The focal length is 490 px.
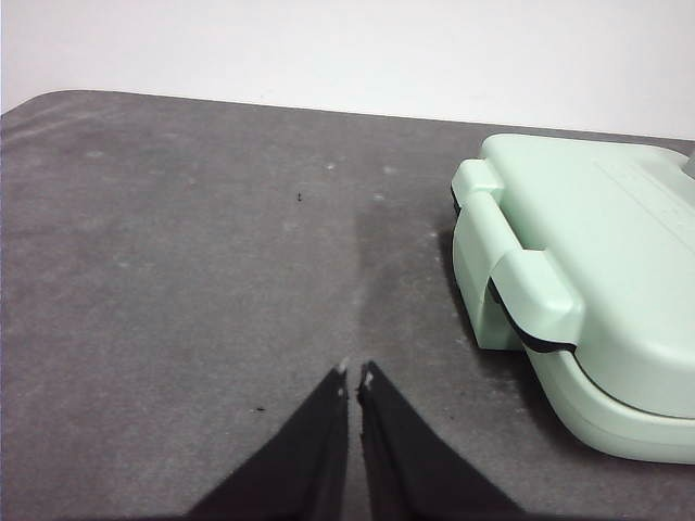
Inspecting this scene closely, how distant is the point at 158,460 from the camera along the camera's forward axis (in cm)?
22.7

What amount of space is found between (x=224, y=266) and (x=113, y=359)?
4.11 inches

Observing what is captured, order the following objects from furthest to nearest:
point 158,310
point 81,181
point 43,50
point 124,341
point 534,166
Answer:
point 43,50
point 81,181
point 534,166
point 158,310
point 124,341

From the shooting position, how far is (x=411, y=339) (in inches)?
12.20

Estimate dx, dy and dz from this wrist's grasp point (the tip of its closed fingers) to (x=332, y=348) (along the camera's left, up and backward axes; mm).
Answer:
(15, -24, -174)

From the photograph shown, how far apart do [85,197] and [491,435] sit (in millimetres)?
373

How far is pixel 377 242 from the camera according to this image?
15.93 inches

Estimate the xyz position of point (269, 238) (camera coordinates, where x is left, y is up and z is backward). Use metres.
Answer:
(0.069, 0.018, -0.396)

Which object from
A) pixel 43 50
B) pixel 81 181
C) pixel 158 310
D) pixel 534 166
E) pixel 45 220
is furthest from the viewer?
pixel 43 50

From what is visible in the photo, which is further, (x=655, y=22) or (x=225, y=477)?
(x=655, y=22)

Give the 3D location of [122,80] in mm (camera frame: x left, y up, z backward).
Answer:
(313, 242, -665)

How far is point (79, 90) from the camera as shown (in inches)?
26.29

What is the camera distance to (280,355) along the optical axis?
28.9 centimetres

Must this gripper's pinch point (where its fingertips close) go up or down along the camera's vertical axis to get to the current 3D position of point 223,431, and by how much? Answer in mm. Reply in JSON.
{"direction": "down", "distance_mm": 54}

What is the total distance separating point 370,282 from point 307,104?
41.7 cm

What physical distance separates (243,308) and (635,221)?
9.38 inches

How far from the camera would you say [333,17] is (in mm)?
633

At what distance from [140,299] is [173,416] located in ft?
0.329

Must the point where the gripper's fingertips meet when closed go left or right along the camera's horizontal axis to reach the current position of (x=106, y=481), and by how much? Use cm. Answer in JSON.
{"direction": "left", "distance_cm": 11.0}

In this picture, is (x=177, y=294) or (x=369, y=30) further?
(x=369, y=30)

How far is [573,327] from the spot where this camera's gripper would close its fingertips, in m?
0.138

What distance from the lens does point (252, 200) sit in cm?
44.7

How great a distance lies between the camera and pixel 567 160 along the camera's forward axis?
0.350 meters

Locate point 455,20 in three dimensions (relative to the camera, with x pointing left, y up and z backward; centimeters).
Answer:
(-12.9, 31.2, -64.0)

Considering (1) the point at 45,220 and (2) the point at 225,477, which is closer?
(2) the point at 225,477

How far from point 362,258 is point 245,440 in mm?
177

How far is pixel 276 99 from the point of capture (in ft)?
2.252
